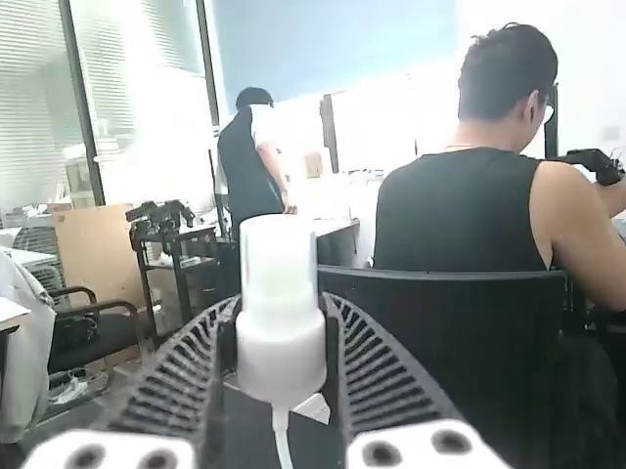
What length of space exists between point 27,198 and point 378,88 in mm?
2415

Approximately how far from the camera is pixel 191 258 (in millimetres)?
2496

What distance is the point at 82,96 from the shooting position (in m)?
3.147

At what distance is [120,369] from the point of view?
2.478 meters

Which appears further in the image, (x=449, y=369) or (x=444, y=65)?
(x=444, y=65)

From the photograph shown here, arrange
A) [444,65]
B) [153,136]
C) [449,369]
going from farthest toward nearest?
1. [153,136]
2. [444,65]
3. [449,369]

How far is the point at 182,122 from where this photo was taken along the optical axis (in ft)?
11.915

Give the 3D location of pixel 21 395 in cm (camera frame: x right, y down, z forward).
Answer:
(-92.1, 49.4, 135.3)

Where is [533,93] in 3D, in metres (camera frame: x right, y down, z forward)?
(0.381, -0.253, 0.791)

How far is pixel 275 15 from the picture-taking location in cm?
323.6

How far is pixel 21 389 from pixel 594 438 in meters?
1.512

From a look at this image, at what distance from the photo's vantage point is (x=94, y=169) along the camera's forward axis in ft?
10.501

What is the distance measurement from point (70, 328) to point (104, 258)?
0.725 metres

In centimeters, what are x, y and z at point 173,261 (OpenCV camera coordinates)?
(-77.9, 14.1, 234.3)

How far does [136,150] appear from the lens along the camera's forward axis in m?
3.398

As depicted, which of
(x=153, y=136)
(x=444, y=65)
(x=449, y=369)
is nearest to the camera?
(x=449, y=369)

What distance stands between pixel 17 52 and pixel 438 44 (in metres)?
2.698

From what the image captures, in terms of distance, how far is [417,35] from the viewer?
259.1 centimetres

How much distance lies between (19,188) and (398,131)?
2.501 metres

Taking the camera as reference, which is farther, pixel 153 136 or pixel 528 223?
pixel 153 136

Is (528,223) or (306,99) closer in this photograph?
(528,223)

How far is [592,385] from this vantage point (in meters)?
0.775

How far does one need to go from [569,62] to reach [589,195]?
1.772 metres
